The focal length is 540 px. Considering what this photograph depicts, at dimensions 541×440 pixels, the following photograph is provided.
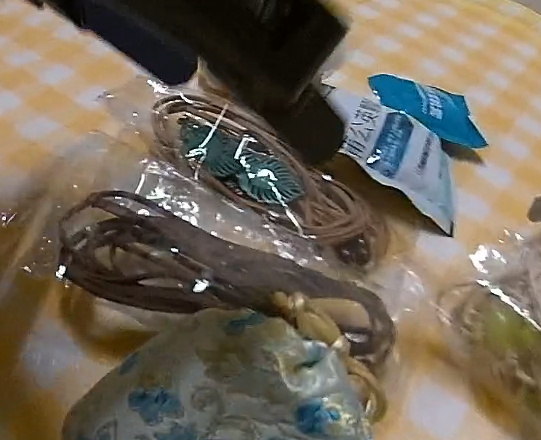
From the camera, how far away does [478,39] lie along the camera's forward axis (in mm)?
416

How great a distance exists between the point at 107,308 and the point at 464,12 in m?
0.420

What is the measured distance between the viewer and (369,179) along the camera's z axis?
0.867 feet

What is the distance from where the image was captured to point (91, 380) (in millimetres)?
167

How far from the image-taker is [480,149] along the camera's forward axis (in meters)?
0.306

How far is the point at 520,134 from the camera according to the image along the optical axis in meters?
0.326

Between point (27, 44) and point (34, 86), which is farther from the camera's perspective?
point (27, 44)

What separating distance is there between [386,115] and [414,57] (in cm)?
13.3

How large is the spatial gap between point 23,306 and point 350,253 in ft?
0.427

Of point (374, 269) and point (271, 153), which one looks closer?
point (374, 269)

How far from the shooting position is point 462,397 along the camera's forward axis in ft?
0.601

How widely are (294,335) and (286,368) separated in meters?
0.010

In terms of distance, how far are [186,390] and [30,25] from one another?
33.9cm

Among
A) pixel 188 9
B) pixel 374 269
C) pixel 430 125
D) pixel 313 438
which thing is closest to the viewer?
pixel 188 9

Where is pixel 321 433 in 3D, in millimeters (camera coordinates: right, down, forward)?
(11, 43, 104)

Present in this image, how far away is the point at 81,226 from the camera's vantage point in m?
0.200

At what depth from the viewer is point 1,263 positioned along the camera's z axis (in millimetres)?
198

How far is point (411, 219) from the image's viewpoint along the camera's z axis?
0.836ft

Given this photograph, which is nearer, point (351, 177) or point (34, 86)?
point (351, 177)

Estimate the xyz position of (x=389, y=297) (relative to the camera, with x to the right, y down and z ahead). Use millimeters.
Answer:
(49, 30, 216)

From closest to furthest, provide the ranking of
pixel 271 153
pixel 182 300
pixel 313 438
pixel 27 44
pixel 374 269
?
pixel 313 438 < pixel 182 300 < pixel 374 269 < pixel 271 153 < pixel 27 44

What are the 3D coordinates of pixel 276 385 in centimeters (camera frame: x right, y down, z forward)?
(0.2, 3.5, 11.0)

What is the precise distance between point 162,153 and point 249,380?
15.9 centimetres
